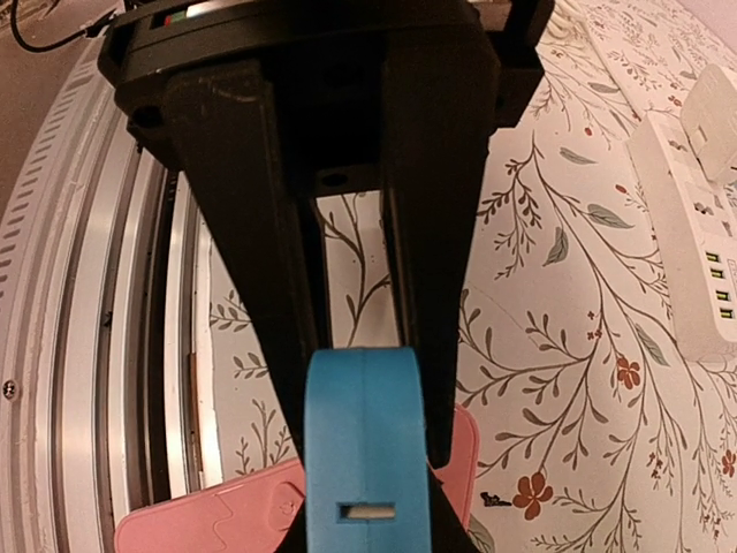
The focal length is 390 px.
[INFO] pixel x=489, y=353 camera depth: 0.159 meters
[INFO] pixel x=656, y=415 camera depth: 0.144 meters
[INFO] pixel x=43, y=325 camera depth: 0.157 meters
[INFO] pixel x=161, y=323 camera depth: 0.165 meters
